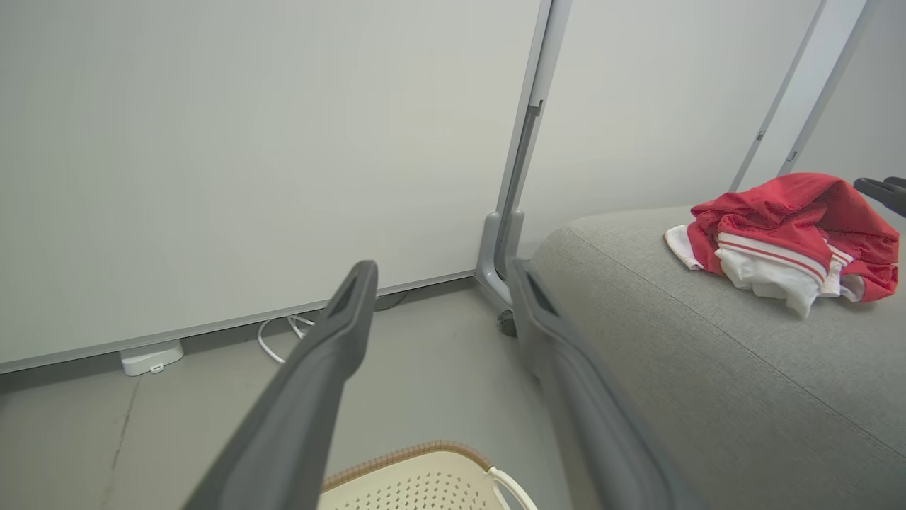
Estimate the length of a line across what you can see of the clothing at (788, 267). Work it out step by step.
Real size: about 16.6 cm
Edges: (768, 181), (800, 317)
Size in the image = sqrt((800 - 768)^2 + (317 - 181)^2) = 140 px
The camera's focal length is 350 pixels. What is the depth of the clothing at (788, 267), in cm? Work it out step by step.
Depth = focal length * real size / size in the image = 350 * 16.6 / 140 = 41.5 cm
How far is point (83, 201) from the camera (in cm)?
45.3
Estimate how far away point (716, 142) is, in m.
1.132
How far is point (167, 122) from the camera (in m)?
0.461
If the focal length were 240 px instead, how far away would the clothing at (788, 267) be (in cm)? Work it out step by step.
Depth = focal length * real size / size in the image = 240 * 16.6 / 140 = 28.5 cm
